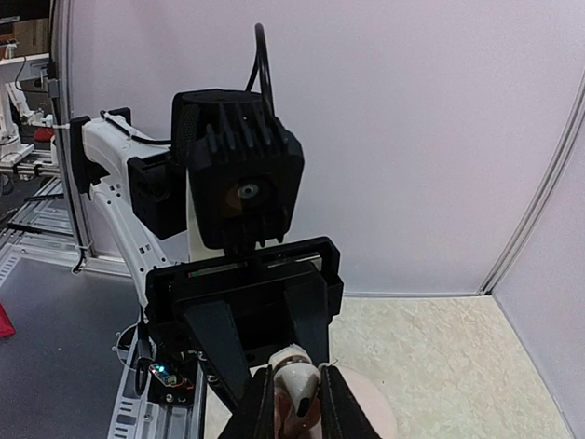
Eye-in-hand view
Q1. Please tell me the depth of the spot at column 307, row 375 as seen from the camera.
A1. 0.085m

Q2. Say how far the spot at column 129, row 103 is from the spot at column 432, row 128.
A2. 0.519m

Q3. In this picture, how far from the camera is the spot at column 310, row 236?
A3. 0.624m

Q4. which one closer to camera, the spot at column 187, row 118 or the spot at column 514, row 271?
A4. the spot at column 187, row 118

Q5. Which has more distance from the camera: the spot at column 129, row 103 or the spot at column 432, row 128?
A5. the spot at column 432, row 128

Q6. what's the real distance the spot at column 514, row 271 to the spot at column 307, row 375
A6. 0.842m

